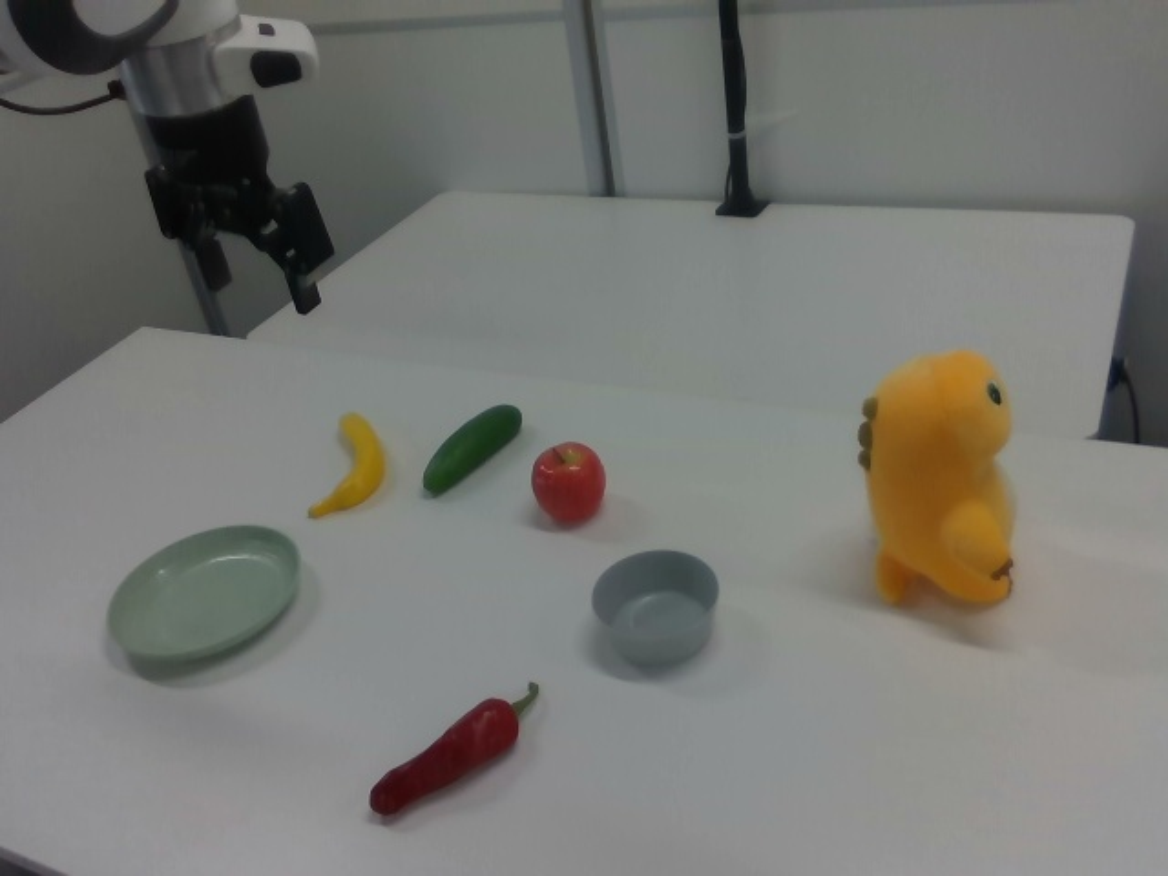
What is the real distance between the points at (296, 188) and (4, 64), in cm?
19.9
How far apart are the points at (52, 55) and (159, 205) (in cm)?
23.1
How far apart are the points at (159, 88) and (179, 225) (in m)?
0.16
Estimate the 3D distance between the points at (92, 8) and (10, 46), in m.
0.05
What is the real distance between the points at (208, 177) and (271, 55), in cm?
9.6
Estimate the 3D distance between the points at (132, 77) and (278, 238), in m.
0.15
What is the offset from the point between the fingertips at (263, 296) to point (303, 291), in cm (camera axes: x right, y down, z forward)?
4.2, 0.1, -4.0
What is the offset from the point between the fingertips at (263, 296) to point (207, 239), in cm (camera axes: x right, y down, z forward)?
-4.2, -4.4, -0.7
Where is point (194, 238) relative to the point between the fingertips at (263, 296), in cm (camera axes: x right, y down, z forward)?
-4.7, -4.2, -2.4
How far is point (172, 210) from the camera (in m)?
0.85
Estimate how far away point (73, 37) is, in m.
0.62
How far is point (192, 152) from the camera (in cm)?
76.0
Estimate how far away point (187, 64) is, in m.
0.72
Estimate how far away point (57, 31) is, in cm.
61.5
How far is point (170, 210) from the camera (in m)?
0.85
